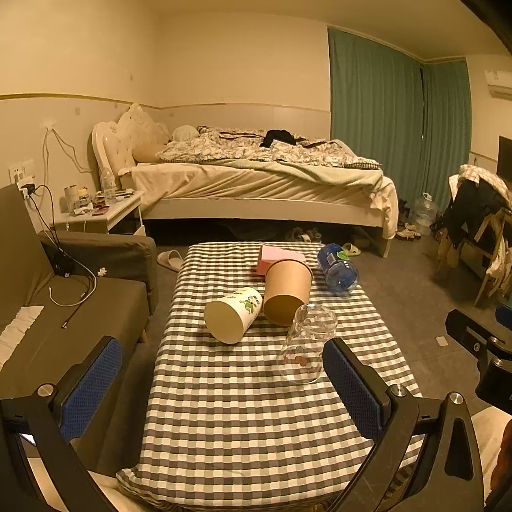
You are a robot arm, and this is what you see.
<question>If this photo were printed on thin paper and held up to a light, would the white paper cup @ x=229, y=315 look to the left or right of the blue bottle @ x=341, y=274 when seen from the front?</question>
<answer>left</answer>
<question>If the white paper cup @ x=229, y=315 stays put and the blue bottle @ x=341, y=274 is nudged sideways toward it, is the blue bottle @ x=341, y=274 nudged left or right?</question>
<answer>left</answer>
